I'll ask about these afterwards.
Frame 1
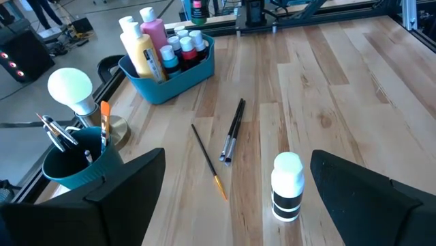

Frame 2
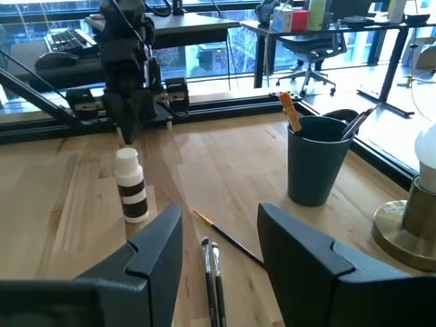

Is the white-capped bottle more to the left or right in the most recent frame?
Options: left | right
left
